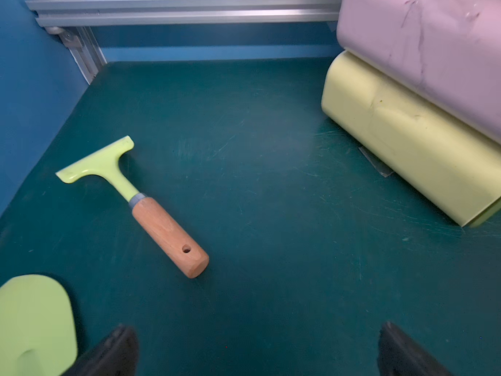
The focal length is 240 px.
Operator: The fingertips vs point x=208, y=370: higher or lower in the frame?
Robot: In the frame, the fingertips appear higher than point x=208, y=370.
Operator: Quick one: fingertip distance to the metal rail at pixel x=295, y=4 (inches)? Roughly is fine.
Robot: The fingertips are 15 in from the metal rail at pixel x=295, y=4.
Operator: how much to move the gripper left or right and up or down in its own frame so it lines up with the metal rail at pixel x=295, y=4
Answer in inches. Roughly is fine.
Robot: The alignment correction needed for the metal rail at pixel x=295, y=4 in the end effector's frame is 2 in right and 6 in up.
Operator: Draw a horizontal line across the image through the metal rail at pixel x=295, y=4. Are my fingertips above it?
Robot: No.
